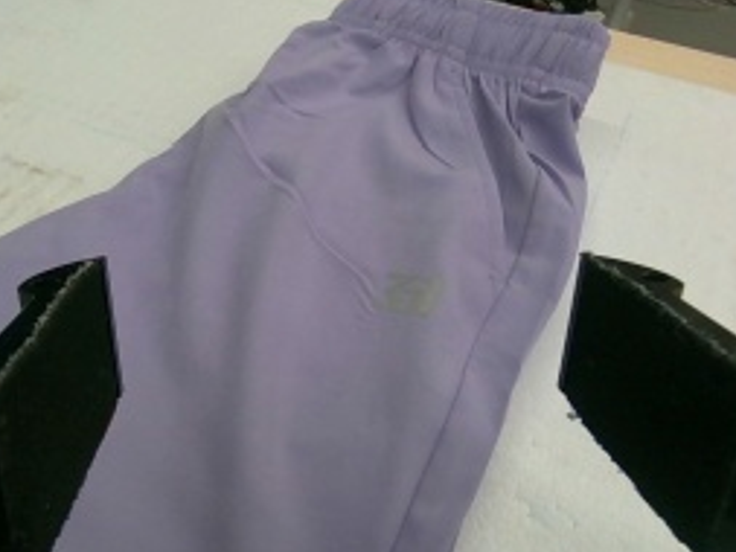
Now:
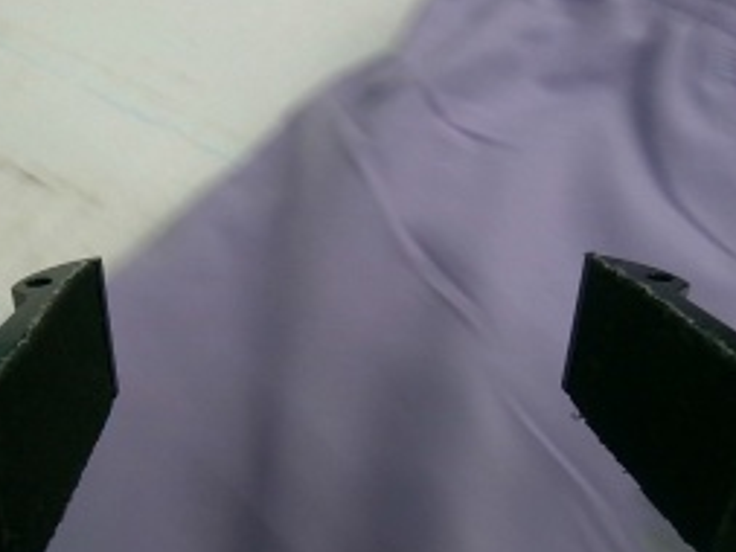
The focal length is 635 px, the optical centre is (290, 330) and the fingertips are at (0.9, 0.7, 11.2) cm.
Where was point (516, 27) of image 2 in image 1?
[332, 61]
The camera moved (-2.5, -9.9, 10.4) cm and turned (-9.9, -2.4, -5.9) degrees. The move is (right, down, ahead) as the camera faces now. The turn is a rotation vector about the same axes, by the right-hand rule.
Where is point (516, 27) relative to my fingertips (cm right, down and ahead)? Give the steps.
Same point in image 1: (332, 61)
Lens distortion: small
Corrected for the turn = (332, 61) rotated by (9.9, 2.4, 5.9) degrees = (400, -74)
Shift in x = 400 - 516 = -116 px
Pixels from centre = 400 - 290 = 110 px
Depth = (focal length * move right - pixels from centre * move ahead) / shift = (635 * (-2.5) - 110 * 10.4) / (-116) = (-1587.5 - 1144) / (-116) = -2731.5 / (-116) = 23.5 cm
Right of the camera = (x - centre x) * depth / focal length = (516 - 290) * 23.5 / 635 = 8.4 cm
Down from the camera = (y - centre y) * depth / focal length = (27 - 330) * 23.5 / 635 = -11.2 cm
Offset = (right, down, depth) - fingertips = (8.4, -11.2, 23.5) - (0.9, 0.7, 11.2) = (7.5, -11.9, 12.3) cm
Would closing now pinch that exact spot? no
